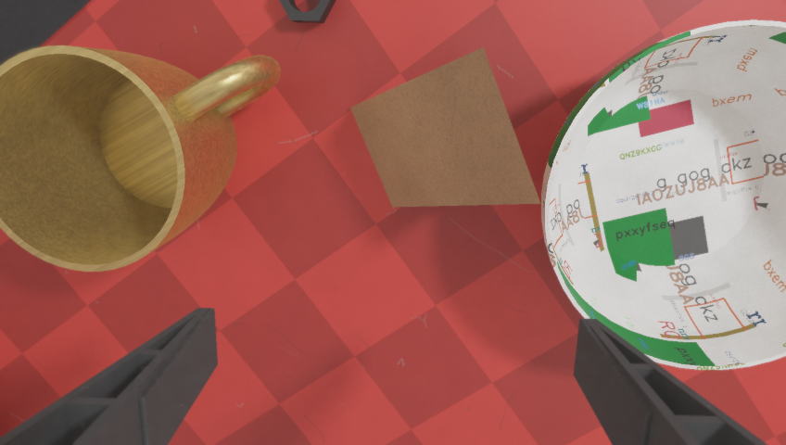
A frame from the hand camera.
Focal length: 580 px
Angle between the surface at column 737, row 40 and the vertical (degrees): 17
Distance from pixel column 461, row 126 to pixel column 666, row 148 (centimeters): 9.8
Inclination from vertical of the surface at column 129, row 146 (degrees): 90
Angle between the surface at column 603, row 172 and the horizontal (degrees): 0
